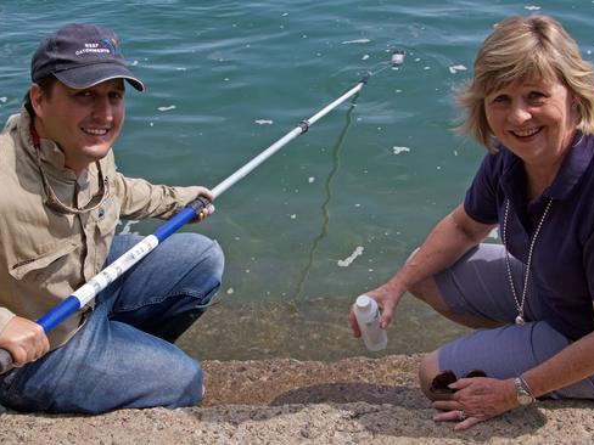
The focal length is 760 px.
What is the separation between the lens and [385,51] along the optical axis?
327 inches

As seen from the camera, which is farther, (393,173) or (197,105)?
(197,105)

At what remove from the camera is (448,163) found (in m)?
6.31

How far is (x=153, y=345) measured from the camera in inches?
135

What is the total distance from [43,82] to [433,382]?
2.00 metres

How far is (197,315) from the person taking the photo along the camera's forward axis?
4.08 m

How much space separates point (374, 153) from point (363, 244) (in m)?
1.29

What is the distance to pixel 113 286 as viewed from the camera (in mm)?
3690

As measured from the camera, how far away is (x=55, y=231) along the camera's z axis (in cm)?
299

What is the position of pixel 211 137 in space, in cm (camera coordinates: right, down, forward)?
(-78, -77, 696)

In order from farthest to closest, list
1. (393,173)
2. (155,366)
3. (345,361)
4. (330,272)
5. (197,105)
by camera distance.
(197,105) > (393,173) > (330,272) > (345,361) > (155,366)

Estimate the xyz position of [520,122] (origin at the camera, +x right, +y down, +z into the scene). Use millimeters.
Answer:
(775, -348, 2650)

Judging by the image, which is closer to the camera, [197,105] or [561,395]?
[561,395]

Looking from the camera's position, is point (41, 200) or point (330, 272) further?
point (330, 272)

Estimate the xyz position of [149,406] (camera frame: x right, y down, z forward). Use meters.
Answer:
(-0.63, 0.79, 3.27)

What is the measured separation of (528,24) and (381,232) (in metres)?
3.09

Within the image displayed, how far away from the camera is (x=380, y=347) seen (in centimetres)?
350

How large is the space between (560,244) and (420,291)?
3.56 feet

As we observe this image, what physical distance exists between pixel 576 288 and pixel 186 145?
4.64 meters

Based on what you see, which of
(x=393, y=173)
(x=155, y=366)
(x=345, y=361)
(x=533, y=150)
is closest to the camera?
(x=533, y=150)

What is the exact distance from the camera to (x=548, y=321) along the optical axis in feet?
10.2

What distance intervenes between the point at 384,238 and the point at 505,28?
3.01 meters

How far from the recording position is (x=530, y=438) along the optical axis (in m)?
2.87
